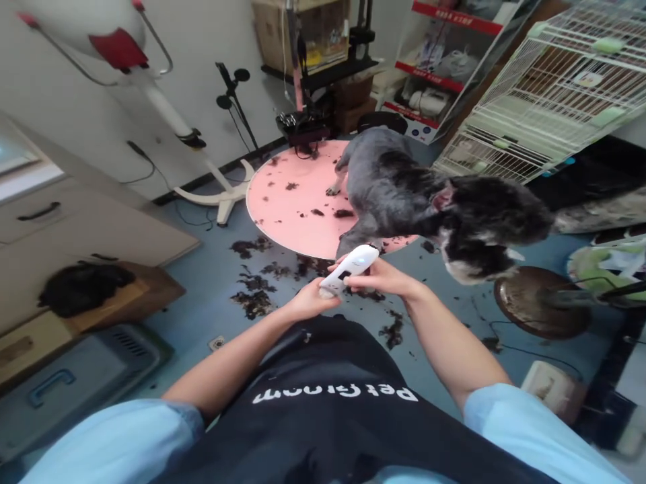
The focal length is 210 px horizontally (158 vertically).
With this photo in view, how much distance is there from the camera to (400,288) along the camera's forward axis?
31.6 centimetres

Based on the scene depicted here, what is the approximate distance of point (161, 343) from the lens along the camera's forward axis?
1349 millimetres

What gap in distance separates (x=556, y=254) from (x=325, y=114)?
2279 mm

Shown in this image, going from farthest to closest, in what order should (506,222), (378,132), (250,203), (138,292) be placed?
(138,292)
(250,203)
(378,132)
(506,222)

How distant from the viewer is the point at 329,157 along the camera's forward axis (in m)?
0.879

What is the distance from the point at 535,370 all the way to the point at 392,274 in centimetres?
163.8

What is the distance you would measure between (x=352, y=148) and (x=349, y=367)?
1.903 feet

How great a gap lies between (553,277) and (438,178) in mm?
1903

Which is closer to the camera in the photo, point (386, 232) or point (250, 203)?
point (386, 232)

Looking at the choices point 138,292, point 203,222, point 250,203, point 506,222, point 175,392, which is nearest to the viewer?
point 506,222

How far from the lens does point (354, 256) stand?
1.046ft

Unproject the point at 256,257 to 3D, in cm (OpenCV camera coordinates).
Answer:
(-47.9, 15.2, 154.8)

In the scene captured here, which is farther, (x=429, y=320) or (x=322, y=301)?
(x=322, y=301)

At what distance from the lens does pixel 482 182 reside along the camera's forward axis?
10.18 inches

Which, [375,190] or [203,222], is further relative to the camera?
[203,222]

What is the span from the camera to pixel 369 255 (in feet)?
1.014

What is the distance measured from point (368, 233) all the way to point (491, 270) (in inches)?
7.73

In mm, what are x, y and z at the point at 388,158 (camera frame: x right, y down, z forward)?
(130, -219, 421)

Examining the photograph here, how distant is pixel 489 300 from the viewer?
4.552ft

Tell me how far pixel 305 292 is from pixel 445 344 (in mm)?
248

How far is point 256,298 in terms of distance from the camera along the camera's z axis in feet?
4.695

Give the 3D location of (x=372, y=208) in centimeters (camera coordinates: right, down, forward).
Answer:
(9.1, -8.0, 39.0)

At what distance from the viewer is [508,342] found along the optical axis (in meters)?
1.237
